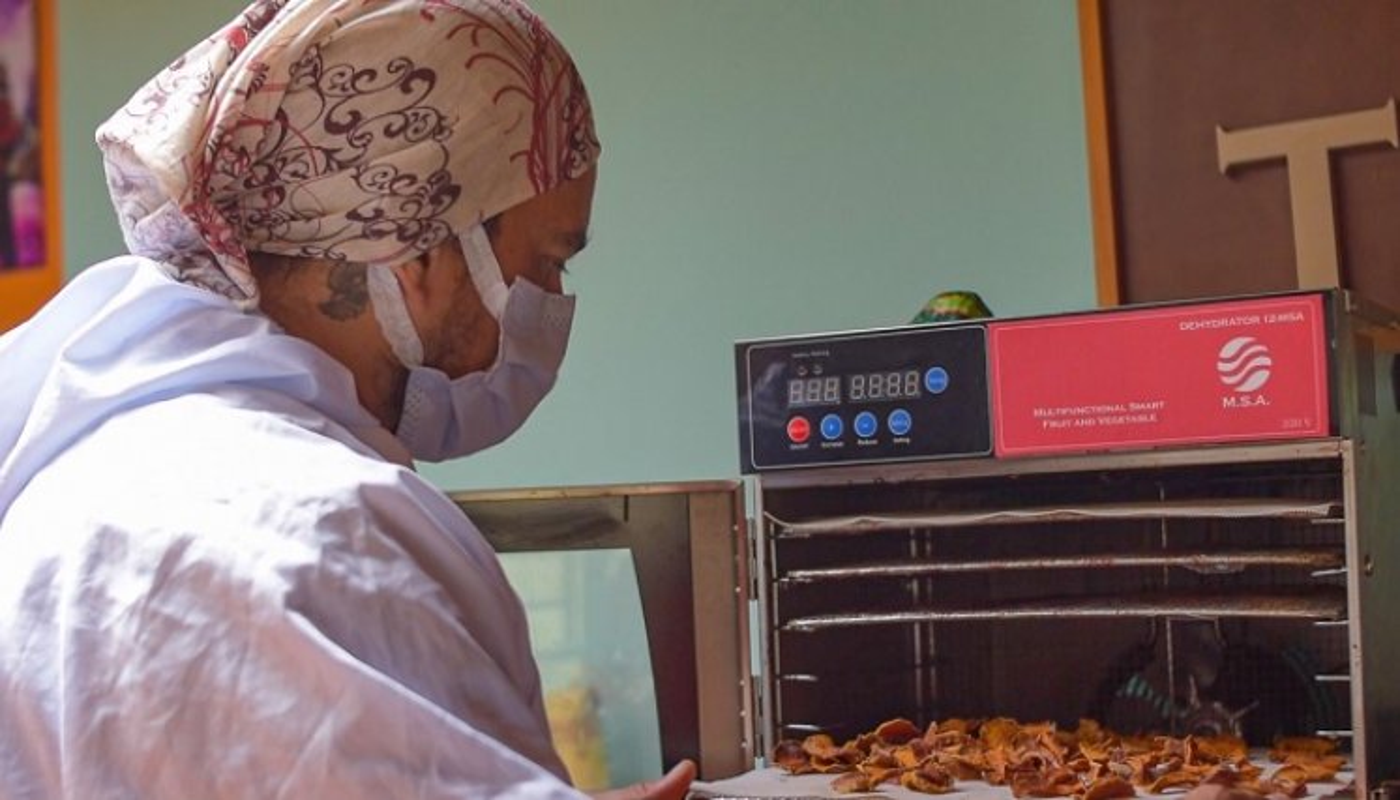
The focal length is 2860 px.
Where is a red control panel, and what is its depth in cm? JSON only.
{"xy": [1161, 377], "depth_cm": 211.0}
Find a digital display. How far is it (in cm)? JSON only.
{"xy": [853, 388], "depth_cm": 221.3}
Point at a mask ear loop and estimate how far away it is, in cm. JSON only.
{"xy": [484, 270], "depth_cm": 169.0}
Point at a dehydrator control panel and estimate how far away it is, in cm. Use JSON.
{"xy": [864, 398], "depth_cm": 220.7}
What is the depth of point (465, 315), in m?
1.706
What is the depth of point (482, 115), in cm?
162.6
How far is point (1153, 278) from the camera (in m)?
2.845
